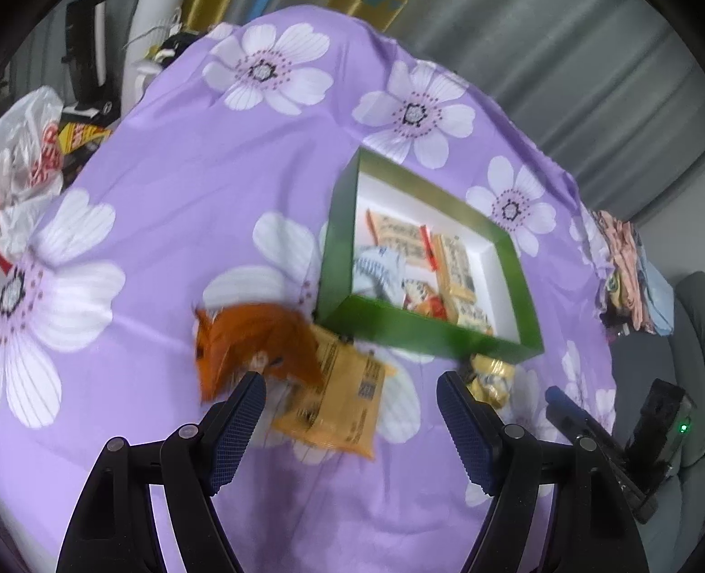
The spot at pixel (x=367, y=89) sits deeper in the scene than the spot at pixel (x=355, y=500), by 10in.
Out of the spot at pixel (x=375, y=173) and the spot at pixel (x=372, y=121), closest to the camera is the spot at pixel (x=375, y=173).
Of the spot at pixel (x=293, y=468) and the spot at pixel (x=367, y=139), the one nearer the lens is the spot at pixel (x=293, y=468).
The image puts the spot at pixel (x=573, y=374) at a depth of 17in.
